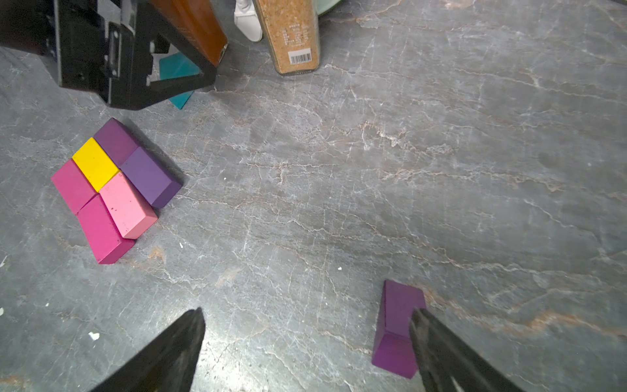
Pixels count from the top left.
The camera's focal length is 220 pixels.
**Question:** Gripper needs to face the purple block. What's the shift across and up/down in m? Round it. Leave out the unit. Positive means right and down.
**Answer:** (+0.06, +0.05)

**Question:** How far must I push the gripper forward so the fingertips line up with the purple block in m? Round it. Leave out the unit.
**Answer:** 0.03

